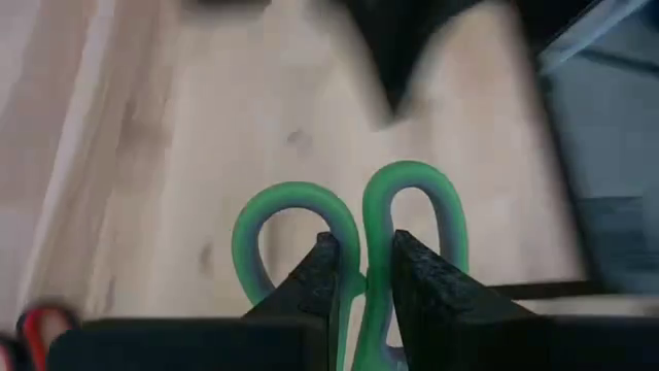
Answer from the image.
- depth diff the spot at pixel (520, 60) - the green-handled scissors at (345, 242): 399 mm.
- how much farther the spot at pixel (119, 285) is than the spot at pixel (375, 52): 91 mm.
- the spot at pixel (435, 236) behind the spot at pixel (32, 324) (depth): 114 mm.
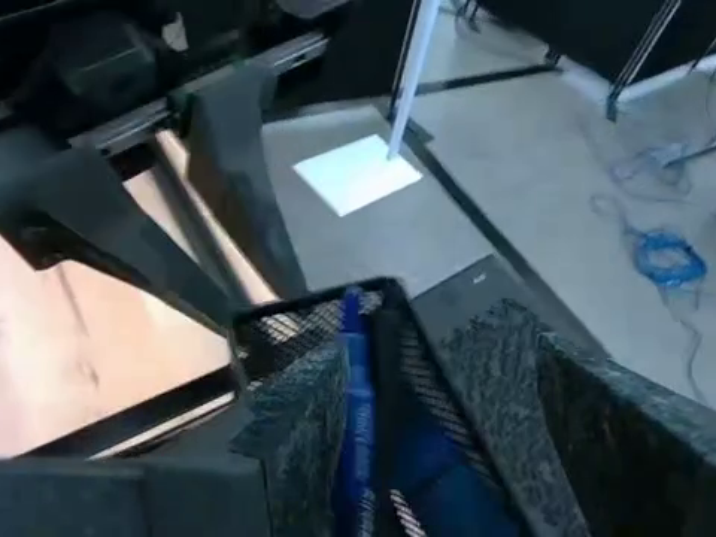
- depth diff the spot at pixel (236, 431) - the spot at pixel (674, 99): -2261 mm.
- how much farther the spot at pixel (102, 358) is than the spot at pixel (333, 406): 283 mm.
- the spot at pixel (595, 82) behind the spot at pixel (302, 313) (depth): 2108 mm.
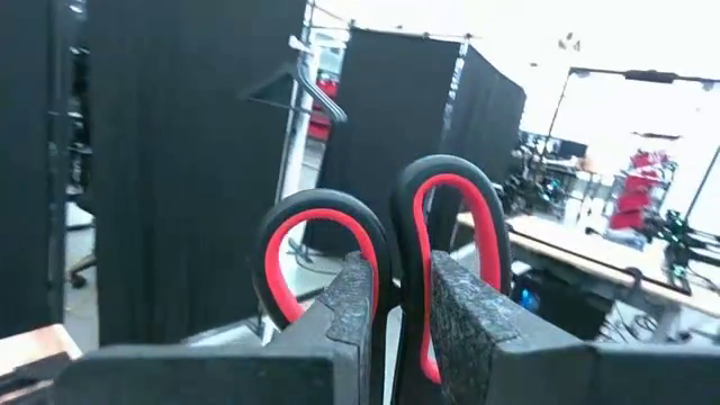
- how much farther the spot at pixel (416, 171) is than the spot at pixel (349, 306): 30 mm.
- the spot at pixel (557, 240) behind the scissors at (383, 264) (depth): 1900 mm.
